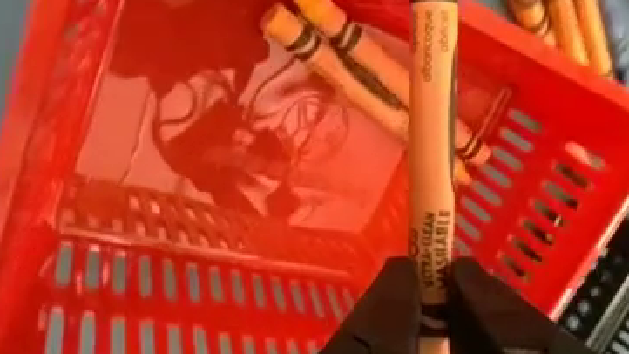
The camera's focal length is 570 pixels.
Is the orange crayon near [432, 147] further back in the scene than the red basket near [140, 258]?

no

